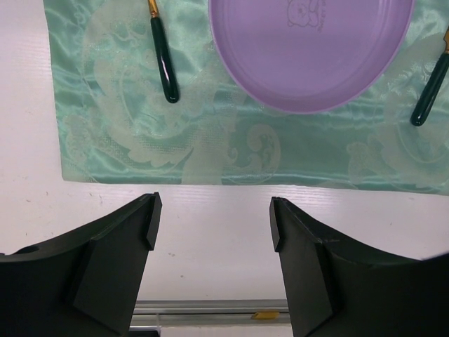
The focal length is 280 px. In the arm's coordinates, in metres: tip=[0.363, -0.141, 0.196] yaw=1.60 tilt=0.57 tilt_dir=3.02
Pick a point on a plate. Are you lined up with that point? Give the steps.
Plate: at (309, 56)
Where the gripper would land: (205, 137)
Error right in the image ~ 0.111 m
Error up in the image ~ 0.087 m
Image right, in the arm's axes = (cos(yaw), sin(yaw)) = (cos(1.60), sin(1.60)) = (-0.029, 1.000)
Image up, in the arm's axes = (-sin(yaw), cos(yaw)) = (-1.000, -0.029)
Move = error right * image right + error up * image up = 0.111 * (-0.029, 1.000) + 0.087 * (-1.000, -0.029) = (-0.090, 0.108) m
Goal = tip + move = (0.363, -0.141) + (-0.090, 0.108) = (0.273, -0.033) m
Distance to move = sqrt((-0.090)**2 + 0.108**2) = 0.141 m
Lined up (within 0.02 m)? 0.141 >= 0.02, so no
